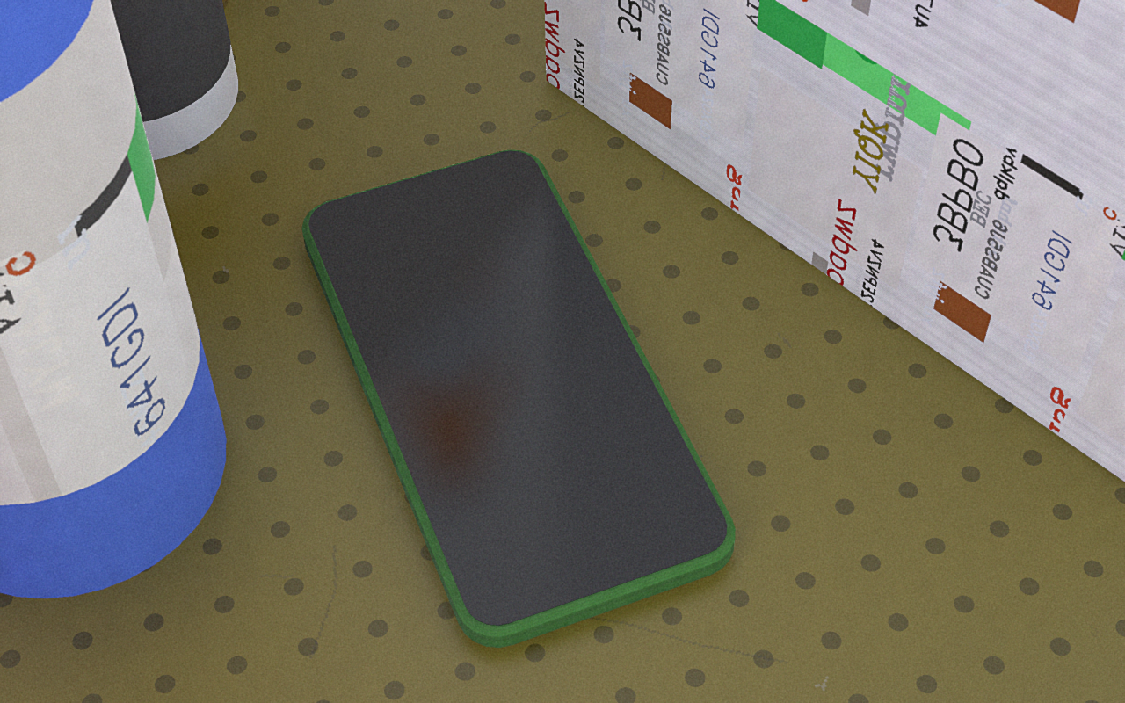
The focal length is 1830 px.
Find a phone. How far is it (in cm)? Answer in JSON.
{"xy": [514, 399], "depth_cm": 44.9}
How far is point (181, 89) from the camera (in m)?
0.50
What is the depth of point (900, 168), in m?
0.43
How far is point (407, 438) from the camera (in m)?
0.44
